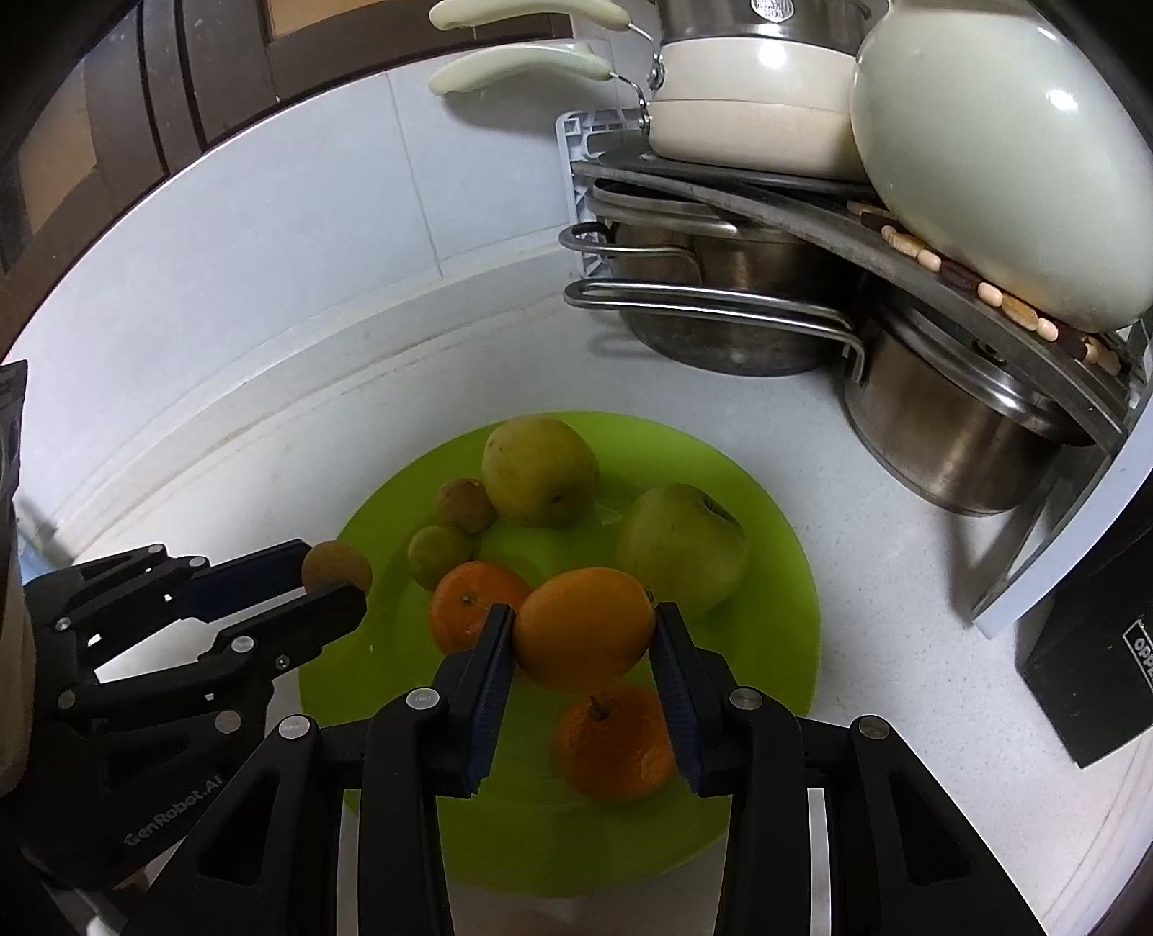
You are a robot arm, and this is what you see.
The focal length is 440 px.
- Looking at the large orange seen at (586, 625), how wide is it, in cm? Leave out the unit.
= 3.7
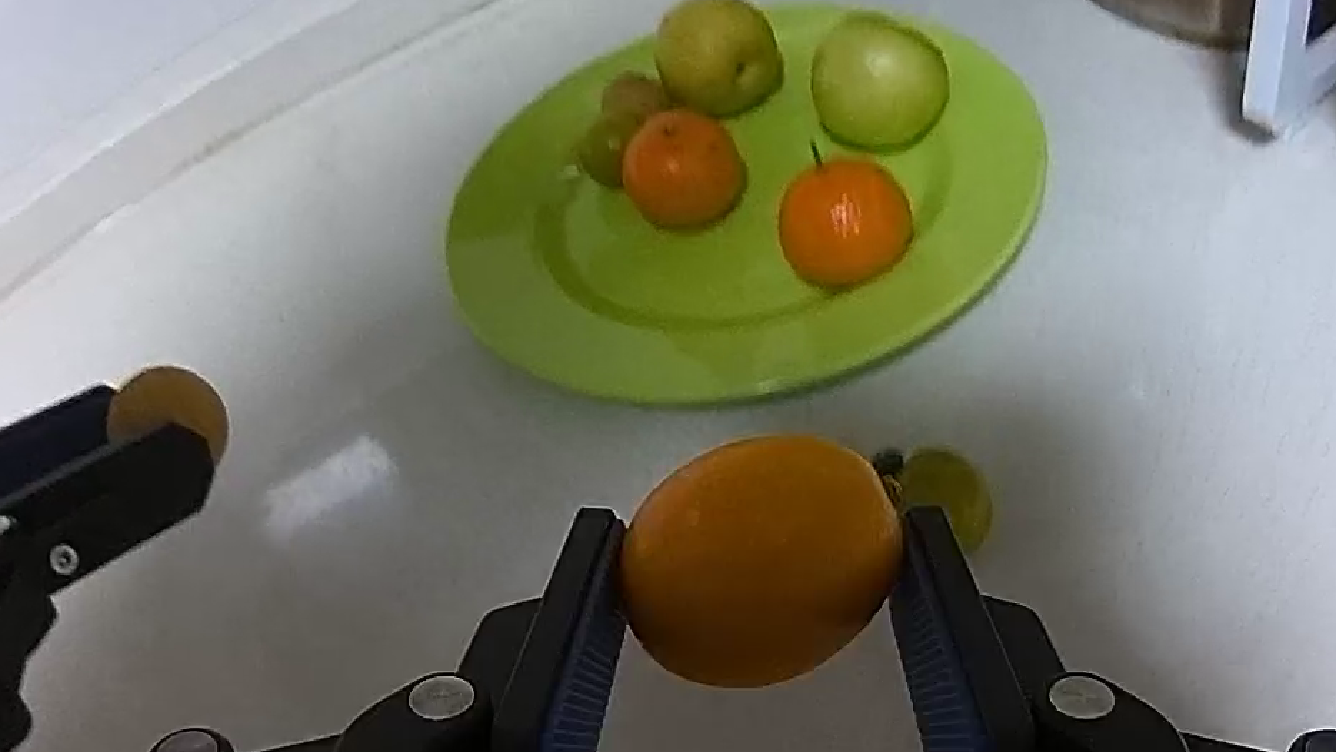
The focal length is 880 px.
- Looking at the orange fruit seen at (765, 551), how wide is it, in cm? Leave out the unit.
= 3.7
